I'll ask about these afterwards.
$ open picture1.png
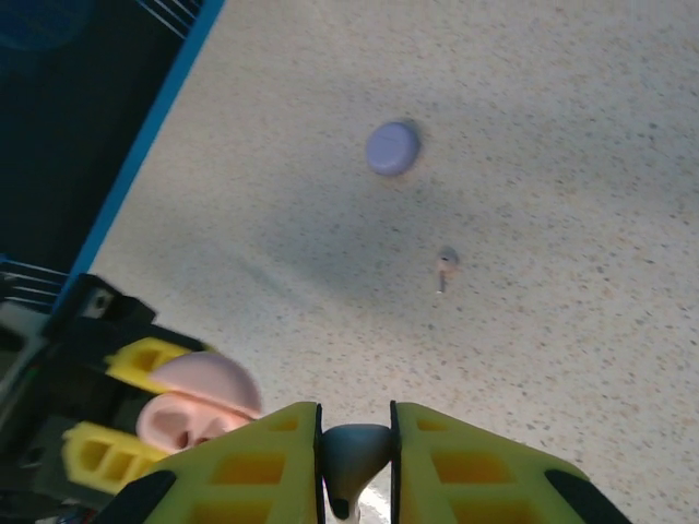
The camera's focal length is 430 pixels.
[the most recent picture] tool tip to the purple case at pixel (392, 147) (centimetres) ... 31.6
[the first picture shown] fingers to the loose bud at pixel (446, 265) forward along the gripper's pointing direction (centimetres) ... 23.0
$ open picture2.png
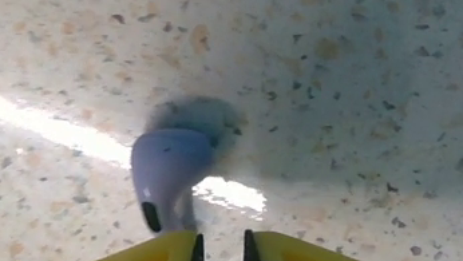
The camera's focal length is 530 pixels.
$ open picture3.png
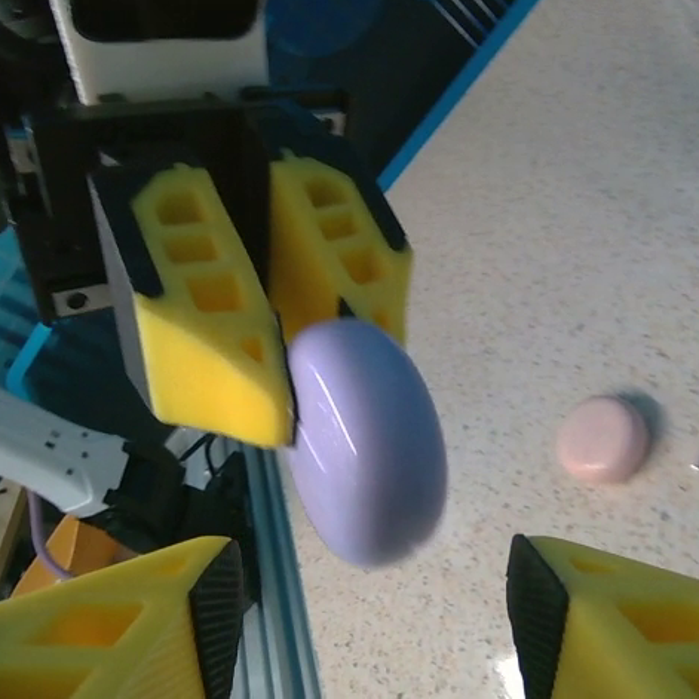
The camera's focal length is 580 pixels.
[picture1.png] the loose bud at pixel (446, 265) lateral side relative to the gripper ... right
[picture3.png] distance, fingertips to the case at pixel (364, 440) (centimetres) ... 2.0
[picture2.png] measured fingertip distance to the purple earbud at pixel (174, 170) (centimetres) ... 1.9
